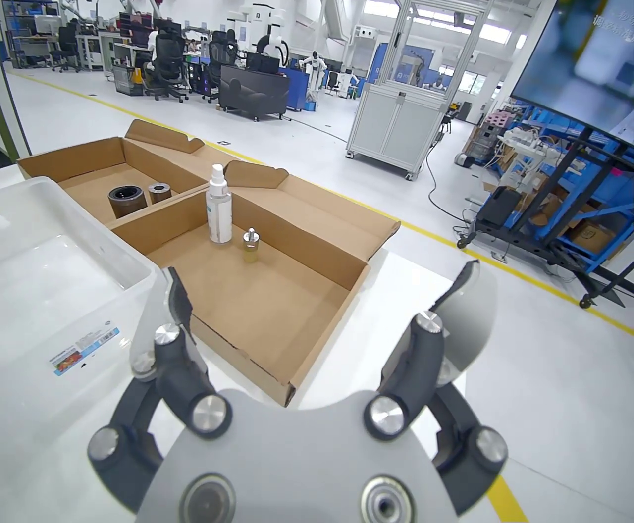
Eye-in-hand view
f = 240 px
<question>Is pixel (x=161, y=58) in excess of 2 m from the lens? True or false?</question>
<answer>true</answer>
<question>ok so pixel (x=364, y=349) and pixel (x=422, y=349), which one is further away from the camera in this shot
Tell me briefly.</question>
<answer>Of pixel (x=364, y=349) and pixel (x=422, y=349), the one farther from the camera is pixel (x=364, y=349).</answer>
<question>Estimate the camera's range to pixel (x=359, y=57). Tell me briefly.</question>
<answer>In camera coordinates, pixel (x=359, y=57) has a depth of 6.49 m.</answer>
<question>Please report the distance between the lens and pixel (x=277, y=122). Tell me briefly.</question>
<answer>Pixel (x=277, y=122) is at a depth of 3.86 m.</answer>
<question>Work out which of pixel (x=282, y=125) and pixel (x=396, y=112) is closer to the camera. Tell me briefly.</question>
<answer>From the camera's viewpoint, the closer of pixel (x=282, y=125) and pixel (x=396, y=112) is pixel (x=396, y=112).</answer>
